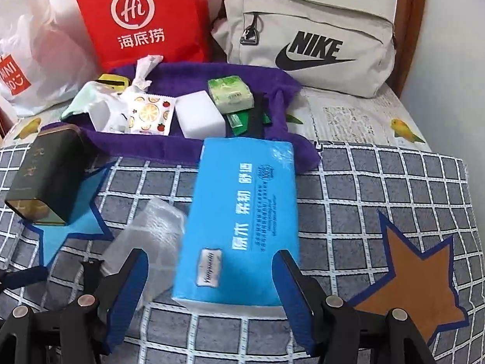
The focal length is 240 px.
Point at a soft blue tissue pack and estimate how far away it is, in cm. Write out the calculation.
Position in the image: (243, 216)
Edges: (188, 217), (298, 238)
Size in pixels = sqrt((298 - 188)^2 + (238 - 217)^2) = 112 px
Actual size ≈ 8.4 cm
Depth = focal length * actual size / size in pixels = 240 * 8.4 / 112 = 18.0 cm
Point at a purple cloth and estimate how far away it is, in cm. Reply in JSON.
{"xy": [171, 79], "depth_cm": 40.5}
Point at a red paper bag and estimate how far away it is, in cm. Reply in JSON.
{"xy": [141, 0], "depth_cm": 30.1}
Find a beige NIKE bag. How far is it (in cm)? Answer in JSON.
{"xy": [318, 35], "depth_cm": 30.3}
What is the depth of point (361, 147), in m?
0.262
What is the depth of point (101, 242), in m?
0.238
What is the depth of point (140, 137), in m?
0.273
